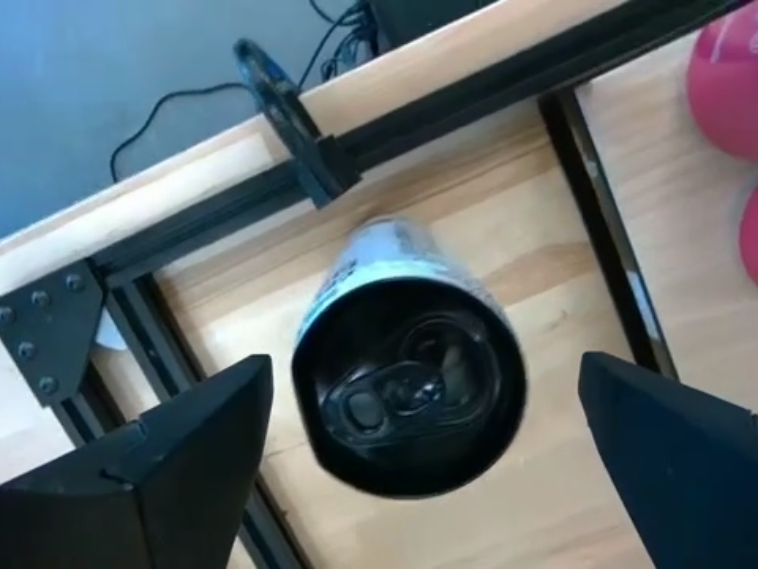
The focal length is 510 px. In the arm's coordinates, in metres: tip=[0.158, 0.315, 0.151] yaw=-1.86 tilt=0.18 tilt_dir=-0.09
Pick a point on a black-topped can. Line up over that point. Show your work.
Black-topped can: at (409, 381)
Going straight down, the gripper lands at: (431, 377)
Error right in the picture ≈ -0.005 m
Error up in the picture ≈ -0.001 m
Picture right, in the arm's axes = (cos(yaw), sin(yaw)) = (cos(-1.86), sin(-1.86)) = (-0.285, -0.958)
Picture up, in the arm's axes = (-sin(yaw), cos(yaw)) = (0.958, -0.285)
Move = error right · picture right + error up · picture up = -0.005 · (-0.285, -0.958) + (-0.001) · (0.958, -0.285) = (0.000, 0.005) m
Goal = tip + move = (0.158, 0.315) + (0.000, 0.005) = (0.158, 0.320) m
Length of the move = √(0.000² + 0.005²) = 0.005 m
Lined up before moving (within 0.02 m)? 0.005 < 0.02, so yes
